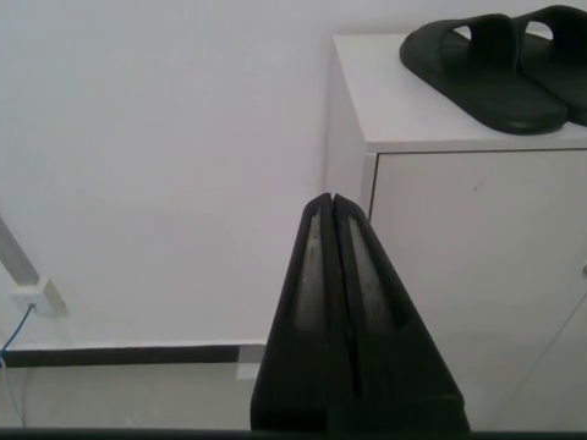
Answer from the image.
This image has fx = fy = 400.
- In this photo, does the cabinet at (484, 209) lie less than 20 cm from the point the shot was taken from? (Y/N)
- N
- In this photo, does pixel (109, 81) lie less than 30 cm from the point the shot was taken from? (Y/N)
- N
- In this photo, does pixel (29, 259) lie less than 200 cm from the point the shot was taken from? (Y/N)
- Y
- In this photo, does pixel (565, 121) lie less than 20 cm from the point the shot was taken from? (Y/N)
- N
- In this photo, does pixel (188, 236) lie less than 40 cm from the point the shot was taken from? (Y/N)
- N
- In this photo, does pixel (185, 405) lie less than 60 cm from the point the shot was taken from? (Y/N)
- N
